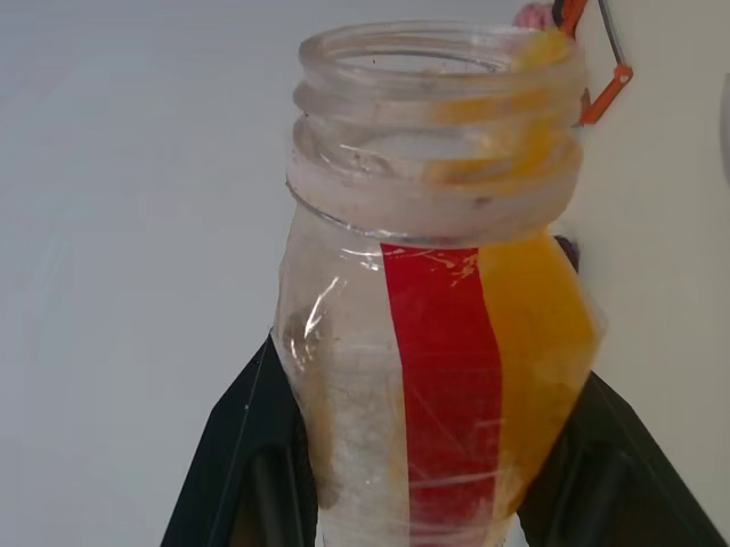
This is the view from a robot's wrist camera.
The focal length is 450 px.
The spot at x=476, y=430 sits 6.1 centimetres from the camera.
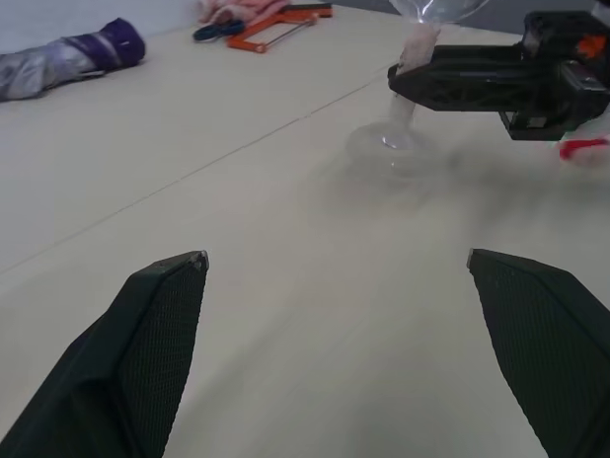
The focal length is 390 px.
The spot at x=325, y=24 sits 65.0 centimetres from the camera.
